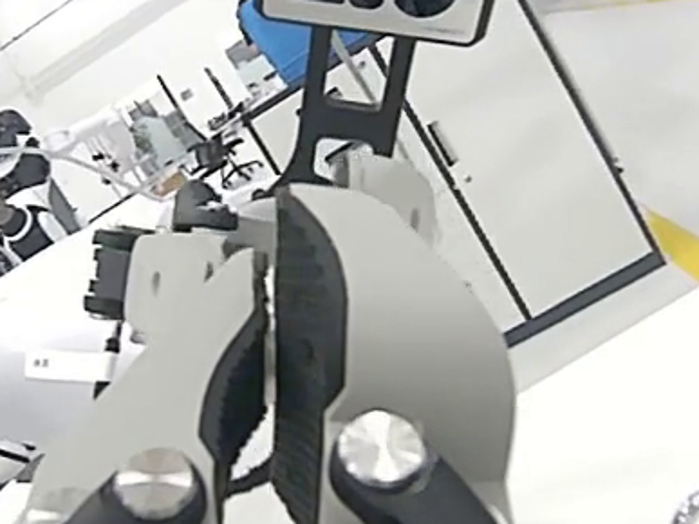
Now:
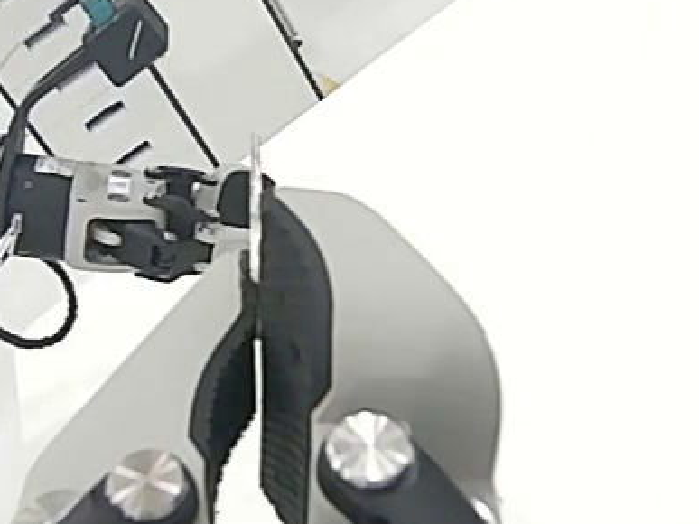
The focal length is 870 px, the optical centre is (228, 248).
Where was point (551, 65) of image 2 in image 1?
out of view
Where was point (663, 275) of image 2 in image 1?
out of view
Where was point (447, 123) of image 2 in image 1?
out of view
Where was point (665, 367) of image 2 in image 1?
out of view
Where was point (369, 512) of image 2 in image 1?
on the gripper
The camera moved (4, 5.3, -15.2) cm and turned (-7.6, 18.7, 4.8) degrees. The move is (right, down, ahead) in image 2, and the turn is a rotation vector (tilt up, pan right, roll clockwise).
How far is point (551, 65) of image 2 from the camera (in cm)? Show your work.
Same point in image 1: out of view, so can't triangulate
Depth ≈ 57.1 cm
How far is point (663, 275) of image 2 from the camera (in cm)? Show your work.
Same point in image 1: out of view, so can't triangulate
Depth ≈ 37.7 cm
